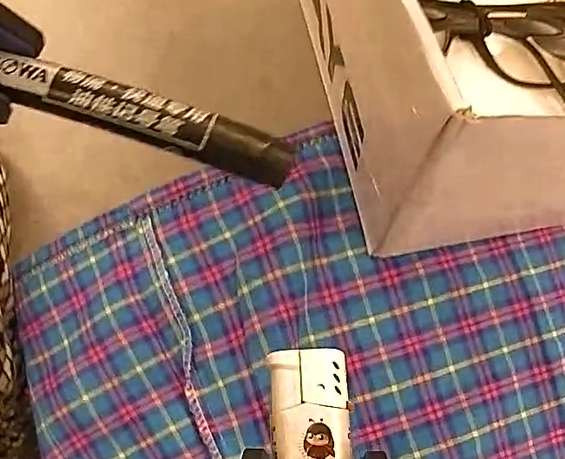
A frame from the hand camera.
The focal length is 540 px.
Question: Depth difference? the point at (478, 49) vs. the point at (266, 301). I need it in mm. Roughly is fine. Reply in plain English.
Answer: It's 39 mm farther away.

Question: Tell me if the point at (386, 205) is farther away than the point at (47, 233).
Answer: no

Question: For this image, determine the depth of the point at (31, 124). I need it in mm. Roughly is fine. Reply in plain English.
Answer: Roughly 251 mm.

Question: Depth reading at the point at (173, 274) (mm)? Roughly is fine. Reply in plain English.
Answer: Its depth is about 222 mm.

